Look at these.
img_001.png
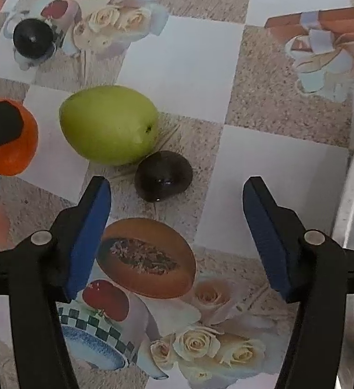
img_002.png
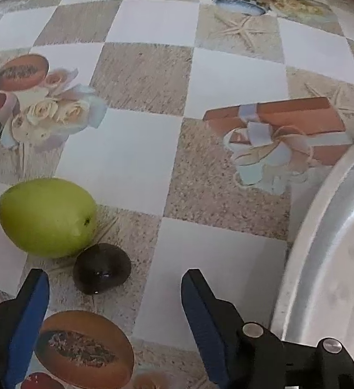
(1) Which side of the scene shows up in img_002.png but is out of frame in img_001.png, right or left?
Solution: right
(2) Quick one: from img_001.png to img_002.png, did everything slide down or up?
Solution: down
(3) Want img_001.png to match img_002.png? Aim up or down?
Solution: up
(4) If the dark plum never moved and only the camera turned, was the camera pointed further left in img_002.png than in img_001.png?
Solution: no
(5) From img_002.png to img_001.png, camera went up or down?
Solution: down
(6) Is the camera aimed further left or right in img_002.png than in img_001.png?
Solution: right
